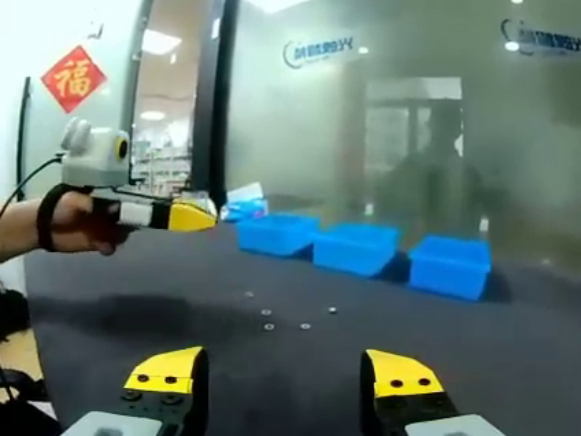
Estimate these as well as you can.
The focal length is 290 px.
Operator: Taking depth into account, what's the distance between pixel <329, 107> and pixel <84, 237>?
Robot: 67.9 cm
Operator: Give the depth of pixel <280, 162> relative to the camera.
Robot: 87.8 cm
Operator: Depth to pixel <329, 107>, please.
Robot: 75.2 cm
